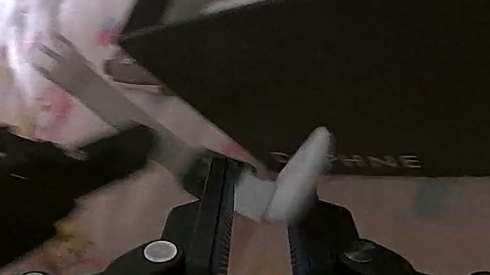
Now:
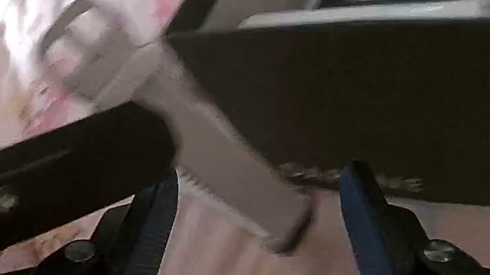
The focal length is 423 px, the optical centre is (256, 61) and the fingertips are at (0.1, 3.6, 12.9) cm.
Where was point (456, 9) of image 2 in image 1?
out of view
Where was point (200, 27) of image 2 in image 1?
[161, 21]
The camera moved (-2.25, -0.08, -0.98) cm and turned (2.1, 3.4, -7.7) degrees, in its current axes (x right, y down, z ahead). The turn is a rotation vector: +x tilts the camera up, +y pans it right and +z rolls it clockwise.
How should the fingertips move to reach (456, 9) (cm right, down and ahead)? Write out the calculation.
Same point in image 1: out of view, so can't triangulate
Depth ≈ 13.2 cm
Right of the camera ≈ 6.8 cm
Down from the camera ≈ -1.8 cm
From the fingertips = (right, down, depth) − fingertips = (6.8, -1.8, 13.2) − (0.1, 3.6, 12.9) = (6.7, -5.4, 0.3) cm
Would closing now pinch that exact spot? no
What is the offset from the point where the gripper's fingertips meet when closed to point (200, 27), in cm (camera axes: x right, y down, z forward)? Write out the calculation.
Same point in image 1: (161, 21)
Lens distortion: small
Corrected for the turn = (161, 21) rotated by (-2.1, -3.4, 7.7) degrees = (140, 22)
Shift in x = 140 − 200 = -60 px
Pixels from centre = 140 − 256 = -116 px
Depth = (focal length × move right − pixels from centre × move ahead) ÷ shift = (423 × (-2.25) − (-116) × (-0.98)) ÷ (-60) = (-951.75 − 113.68) ÷ (-60) = -1065.43 ÷ (-60) = 17.8 cm
Right of the camera = (x − centre x) × depth ÷ focal length = (200 − 256) × 17.8 ÷ 423 = -2.4 cm
Down from the camera = (y − centre y) × depth ÷ focal length = (27 − 61) × 17.8 ÷ 423 = -1.4 cm
From the fingertips = (right, down, depth) − fingertips = (-2.4, -1.4, 17.8) − (0.1, 3.6, 12.9) = (-2.5, -5.0, 4.9) cm
Would closing now pinch that exact spot? no
